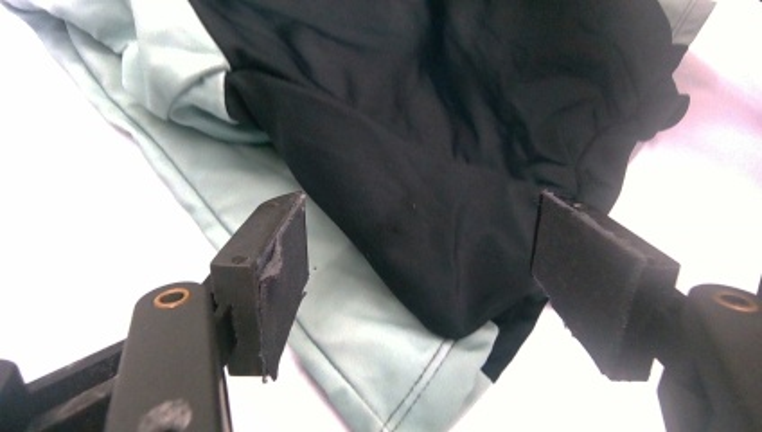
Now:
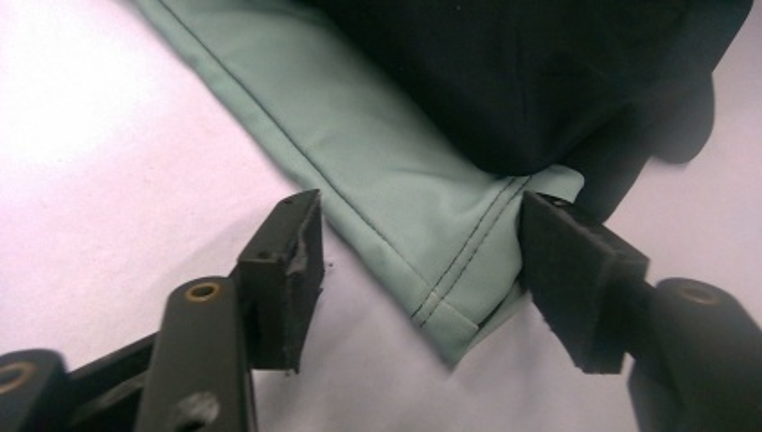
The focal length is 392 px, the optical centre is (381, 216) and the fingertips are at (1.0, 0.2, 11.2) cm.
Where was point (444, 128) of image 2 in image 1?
[398, 295]
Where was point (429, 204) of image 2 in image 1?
[386, 351]
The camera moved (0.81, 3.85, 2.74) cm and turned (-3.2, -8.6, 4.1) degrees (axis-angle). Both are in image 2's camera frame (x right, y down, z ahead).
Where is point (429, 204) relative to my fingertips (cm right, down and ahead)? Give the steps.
Match in image 1: (386, 351)
Lens distortion: small
Corrected for the turn = (386, 351) rotated by (3.2, 8.6, -4.1) degrees = (454, 326)
Parallax in y = 326 - 204 = 122 px
Pixels from centre = 326 - 216 = 110 px
Depth = (focal length · move down - pixels from centre · move ahead) / parallax = (392 · 3.85 - 110 · 2.74) / 122 = (1509.2 - 301.4) / 122 = 1207.8 / 122 = 9.9 cm
Right of the camera = (x - centre x) · depth / focal length = (429 - 381) · 9.9 / 392 = 1.2 cm
Down from the camera = (y - centre y) · depth / focal length = (204 - 216) · 9.9 / 392 = -0.3 cm
Offset = (right, down, depth) - fingertips = (1.2, -0.3, 9.9) - (1.0, 0.2, 11.2) = (0.2, -0.5, -1.3) cm
Between the fingers? yes
